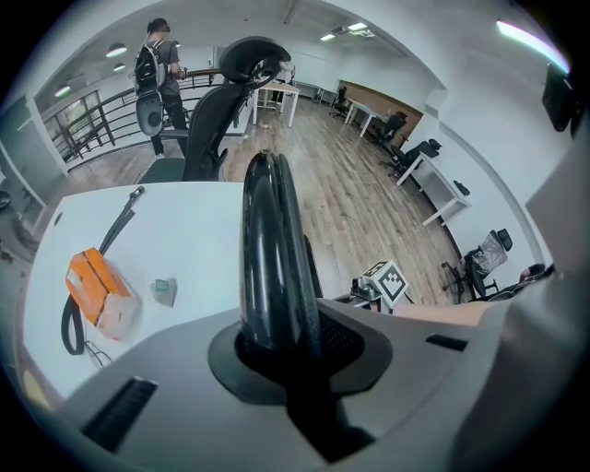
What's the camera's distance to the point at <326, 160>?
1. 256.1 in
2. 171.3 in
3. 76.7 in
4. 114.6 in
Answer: 3. 76.7 in
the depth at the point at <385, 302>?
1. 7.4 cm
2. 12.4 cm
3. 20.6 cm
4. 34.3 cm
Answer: 3. 20.6 cm
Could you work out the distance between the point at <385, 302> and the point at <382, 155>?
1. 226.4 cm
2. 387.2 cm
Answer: 2. 387.2 cm
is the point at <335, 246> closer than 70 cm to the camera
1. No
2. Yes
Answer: 1. No
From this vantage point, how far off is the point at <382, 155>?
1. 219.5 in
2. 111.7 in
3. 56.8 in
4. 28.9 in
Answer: 2. 111.7 in
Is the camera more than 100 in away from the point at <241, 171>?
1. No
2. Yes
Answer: 1. No
